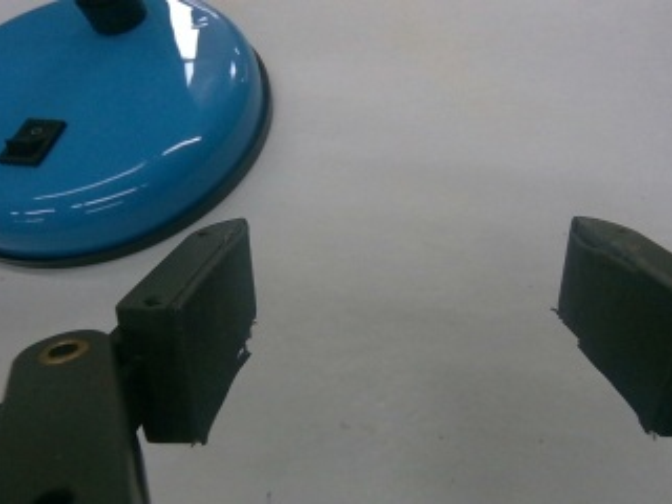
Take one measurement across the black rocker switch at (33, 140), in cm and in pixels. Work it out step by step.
Actual size ≈ 2.1 cm
Edges: (12, 164), (51, 120)
Size in the image = √((51 − 12)² + (164 − 120)²) = 59 px
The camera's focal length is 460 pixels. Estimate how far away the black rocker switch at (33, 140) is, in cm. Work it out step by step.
Distance from the camera = focal length × actual size ÷ size in the image = 460 × 2.1 ÷ 59 = 16.4 cm
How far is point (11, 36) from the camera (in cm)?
19.3
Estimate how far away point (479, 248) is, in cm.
15.9
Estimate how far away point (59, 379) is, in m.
0.060
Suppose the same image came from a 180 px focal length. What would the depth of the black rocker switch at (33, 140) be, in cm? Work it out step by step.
Distance from the camera = focal length × actual size ÷ size in the image = 180 × 2.1 ÷ 59 = 6.4 cm
